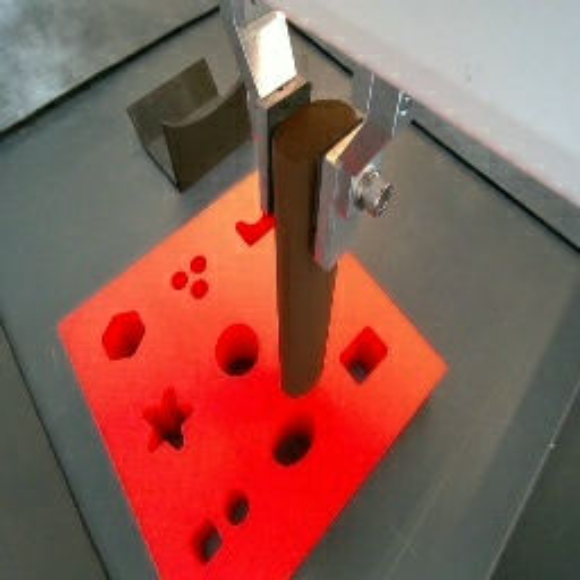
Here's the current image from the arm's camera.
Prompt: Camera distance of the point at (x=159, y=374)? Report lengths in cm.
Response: 27.6 centimeters

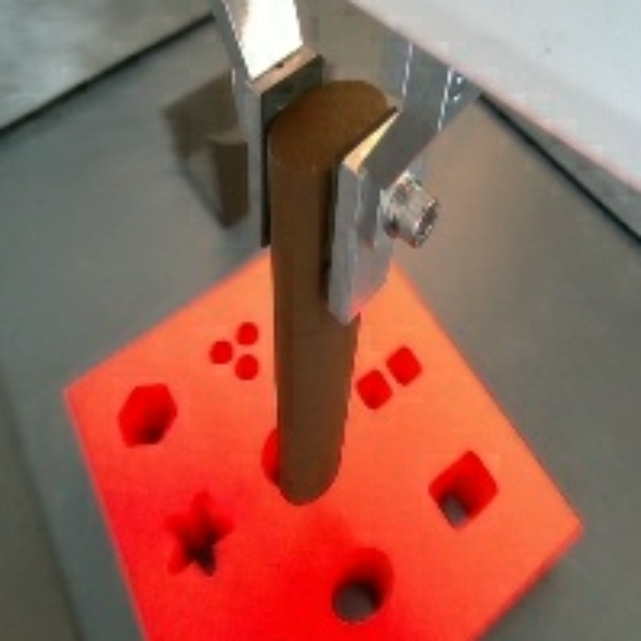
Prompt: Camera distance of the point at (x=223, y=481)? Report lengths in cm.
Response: 29.4 centimeters

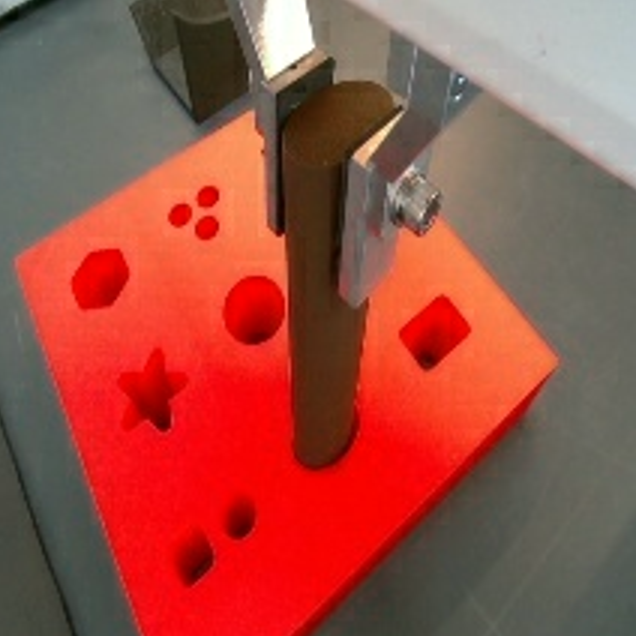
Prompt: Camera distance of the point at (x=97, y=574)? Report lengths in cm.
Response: 25.0 centimeters

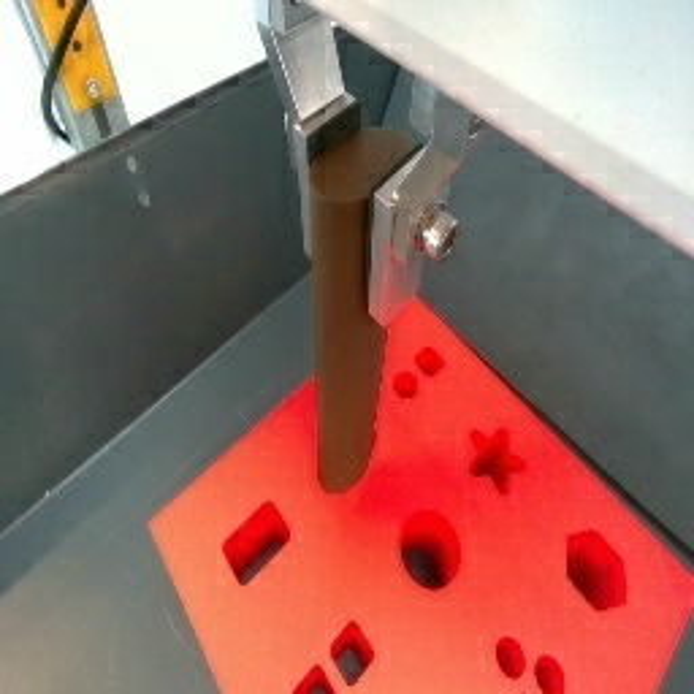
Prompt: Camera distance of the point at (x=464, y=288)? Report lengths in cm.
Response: 38.0 centimeters

